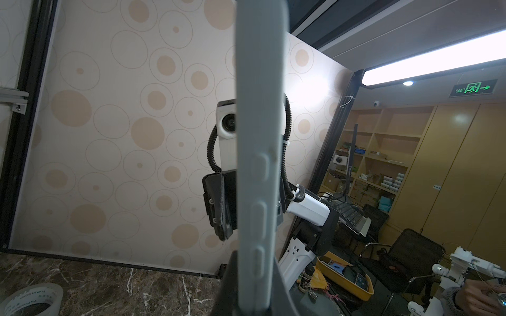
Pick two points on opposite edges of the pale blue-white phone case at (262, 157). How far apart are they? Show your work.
Real span ~ 1.2 cm
Opposite edges: (237, 157), (280, 158)
Span in pixels = sqrt((280 - 237)**2 + (158 - 157)**2) = 43 px
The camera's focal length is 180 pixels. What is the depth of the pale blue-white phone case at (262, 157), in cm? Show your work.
Depth = focal length * real span / span in pixels = 180 * 1.2 / 43 = 5.0 cm
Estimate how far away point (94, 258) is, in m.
0.651
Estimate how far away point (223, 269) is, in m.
0.755
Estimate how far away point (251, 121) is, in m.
0.044
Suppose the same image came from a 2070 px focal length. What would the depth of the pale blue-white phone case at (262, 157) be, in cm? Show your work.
Depth = focal length * real span / span in pixels = 2070 * 1.2 / 43 = 57.8 cm
